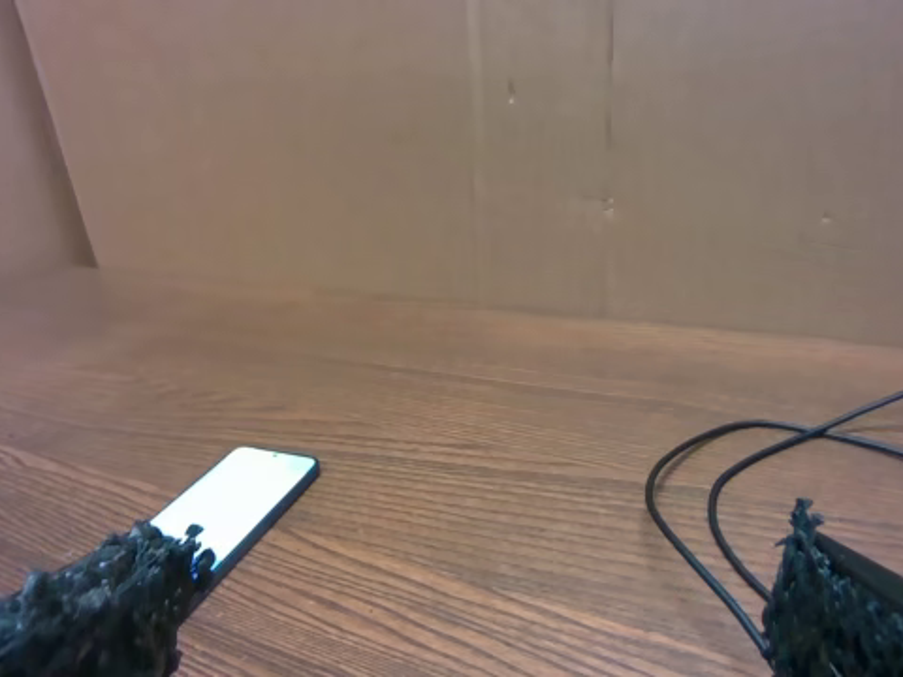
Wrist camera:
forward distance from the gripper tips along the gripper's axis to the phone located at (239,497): 249 millimetres
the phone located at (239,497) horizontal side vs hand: Left
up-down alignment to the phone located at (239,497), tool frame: Down 194 millimetres
